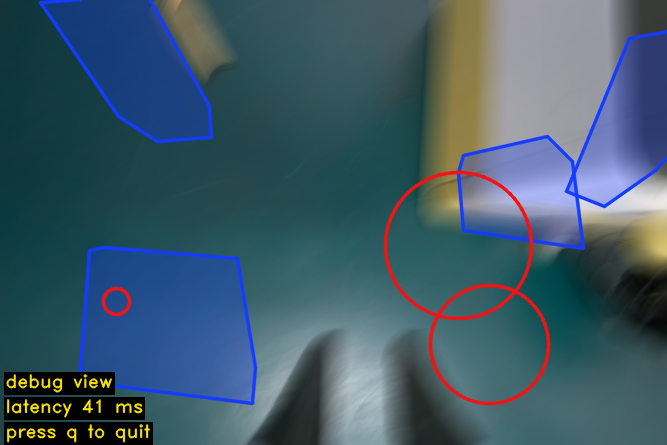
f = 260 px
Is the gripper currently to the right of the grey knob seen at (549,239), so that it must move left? no
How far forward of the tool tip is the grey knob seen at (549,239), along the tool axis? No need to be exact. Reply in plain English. 12 centimetres more.
